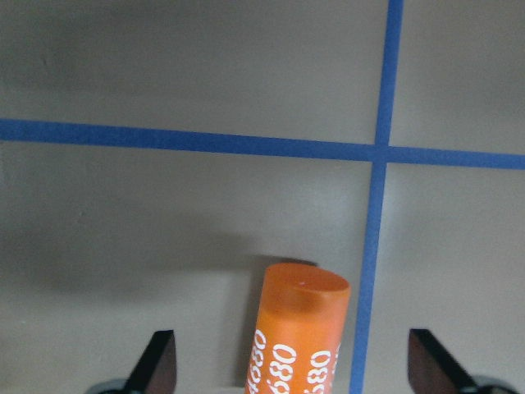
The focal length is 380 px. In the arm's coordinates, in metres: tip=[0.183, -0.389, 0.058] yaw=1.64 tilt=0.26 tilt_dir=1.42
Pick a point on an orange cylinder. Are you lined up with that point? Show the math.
Orange cylinder: at (305, 299)
Going straight down, the gripper lands at: (272, 301)
Offset right in the image ≈ 0.014 m
Offset up in the image ≈ 0.004 m
Image right, in the arm's axes = (cos(yaw), sin(yaw)) = (cos(1.64), sin(1.64)) = (-0.069, 0.998)
Image up, in the arm's axes = (-sin(yaw), cos(yaw)) = (-0.998, -0.069)
Move = offset right × image right + offset up × image up = 0.014 × (-0.069, 0.998) + 0.004 × (-0.998, -0.069) = (-0.005, 0.014) m
New position = tip + move = (0.183, -0.389) + (-0.005, 0.014) = (0.178, -0.375) m
Distance to move = √((-0.005)² + 0.014²) = 0.015 m
Lined up (within 0.02 m)? 0.015 < 0.02, so yes
